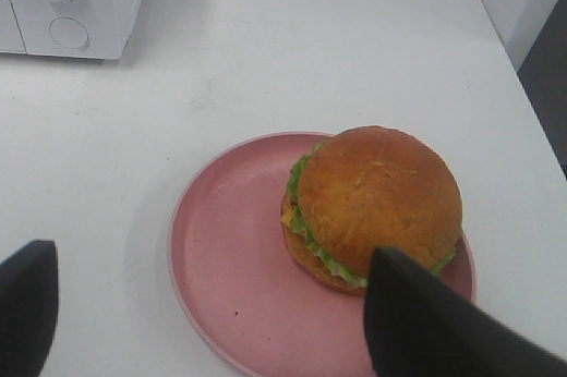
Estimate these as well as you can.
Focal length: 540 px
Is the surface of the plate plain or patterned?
Plain

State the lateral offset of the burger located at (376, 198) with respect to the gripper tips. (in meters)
Probably 0.092 metres right.

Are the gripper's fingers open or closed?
Open, with nothing between them

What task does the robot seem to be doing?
It seems to be picking up or putting down a burger on a plate.

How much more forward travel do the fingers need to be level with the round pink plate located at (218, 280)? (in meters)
0.219 metres.

